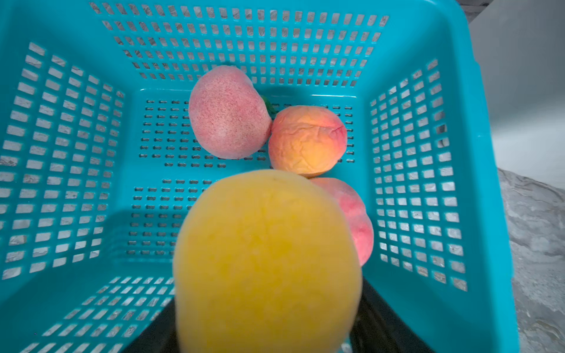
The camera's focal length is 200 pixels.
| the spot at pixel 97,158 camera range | 19.9 centimeters |
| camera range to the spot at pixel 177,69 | 21.9 centimeters |
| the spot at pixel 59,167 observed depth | 17.0 centimeters |
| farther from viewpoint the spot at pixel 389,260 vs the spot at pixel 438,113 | The spot at pixel 389,260 |
